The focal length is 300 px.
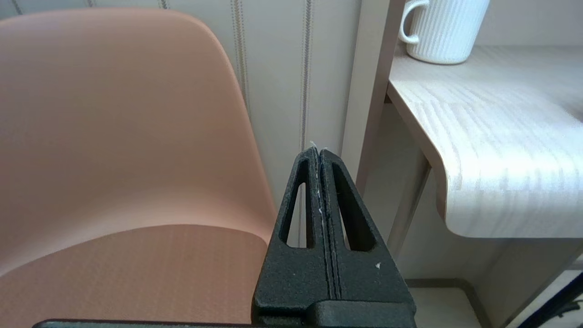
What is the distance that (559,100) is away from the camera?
323mm

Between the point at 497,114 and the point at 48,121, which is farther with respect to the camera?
the point at 48,121

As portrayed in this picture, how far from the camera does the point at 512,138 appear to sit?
0.890ft

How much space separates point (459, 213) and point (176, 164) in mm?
430

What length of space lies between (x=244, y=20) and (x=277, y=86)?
123 mm

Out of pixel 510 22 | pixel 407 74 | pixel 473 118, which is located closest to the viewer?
pixel 473 118

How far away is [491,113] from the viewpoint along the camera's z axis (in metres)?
0.306

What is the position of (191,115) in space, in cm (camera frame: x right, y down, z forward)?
(-16.0, -8.5, 46.5)

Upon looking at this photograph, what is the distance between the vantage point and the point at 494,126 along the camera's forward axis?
0.290m

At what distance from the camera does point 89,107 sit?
43.0cm

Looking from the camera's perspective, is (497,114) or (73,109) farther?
(73,109)

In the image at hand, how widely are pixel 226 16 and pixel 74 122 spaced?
0.278m

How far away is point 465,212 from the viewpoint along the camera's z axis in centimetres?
23.4

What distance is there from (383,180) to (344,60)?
0.301 meters

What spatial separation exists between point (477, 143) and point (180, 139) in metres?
0.413

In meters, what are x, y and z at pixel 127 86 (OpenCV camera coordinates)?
(-0.240, -0.120, 0.428)

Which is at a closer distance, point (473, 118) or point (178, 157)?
point (473, 118)

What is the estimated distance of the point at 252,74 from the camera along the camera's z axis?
53.1 cm

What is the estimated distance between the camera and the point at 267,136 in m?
0.613

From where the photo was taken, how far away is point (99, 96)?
1.397 feet

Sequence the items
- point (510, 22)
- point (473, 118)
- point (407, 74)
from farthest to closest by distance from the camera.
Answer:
point (510, 22), point (407, 74), point (473, 118)

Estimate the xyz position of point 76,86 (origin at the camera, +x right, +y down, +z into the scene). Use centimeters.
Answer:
(-30.3, -11.5, 41.2)

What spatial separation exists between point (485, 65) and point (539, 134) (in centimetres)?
16.8
